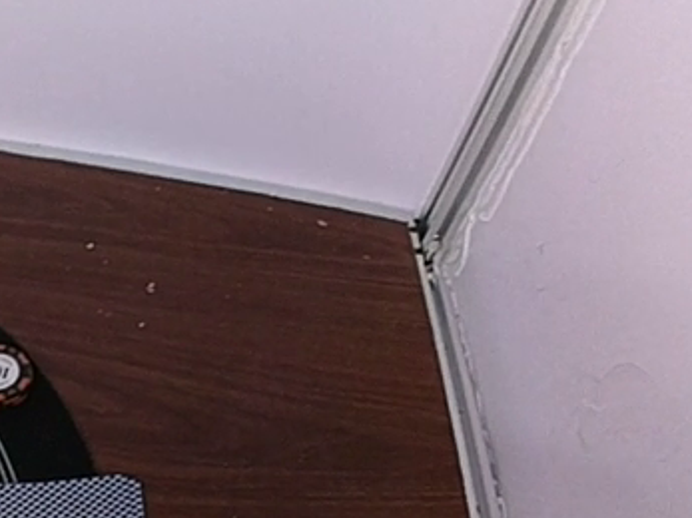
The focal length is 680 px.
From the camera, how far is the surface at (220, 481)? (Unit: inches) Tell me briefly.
It's 14.7 in away.

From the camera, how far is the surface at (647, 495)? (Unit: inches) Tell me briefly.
It's 13.4 in away.

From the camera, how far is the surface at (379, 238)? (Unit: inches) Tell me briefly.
It's 23.2 in away.

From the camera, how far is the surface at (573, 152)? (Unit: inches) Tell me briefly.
It's 18.7 in away.

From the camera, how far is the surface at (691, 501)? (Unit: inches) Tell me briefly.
It's 12.2 in away.

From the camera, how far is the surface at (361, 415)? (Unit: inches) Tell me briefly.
It's 17.5 in away.

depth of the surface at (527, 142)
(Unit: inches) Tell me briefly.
21.3 in.

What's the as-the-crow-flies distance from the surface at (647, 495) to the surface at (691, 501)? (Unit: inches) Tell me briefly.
Straight line: 1.4 in.

